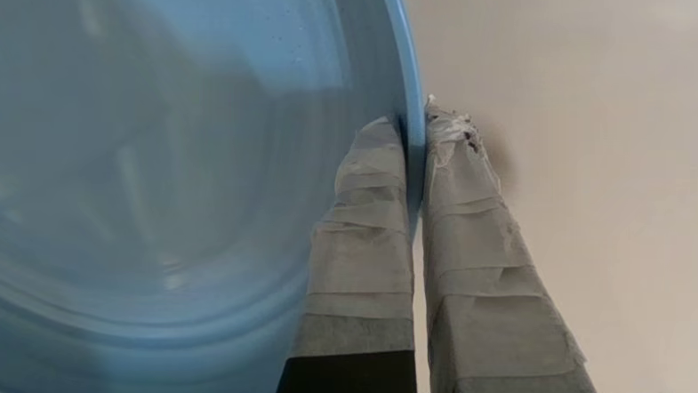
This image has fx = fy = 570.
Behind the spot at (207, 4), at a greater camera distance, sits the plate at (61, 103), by 2.6 cm.
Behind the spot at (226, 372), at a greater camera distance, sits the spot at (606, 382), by 3.4 cm.
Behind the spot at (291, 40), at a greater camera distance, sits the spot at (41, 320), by 4.8 cm.
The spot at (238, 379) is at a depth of 19.1 cm.
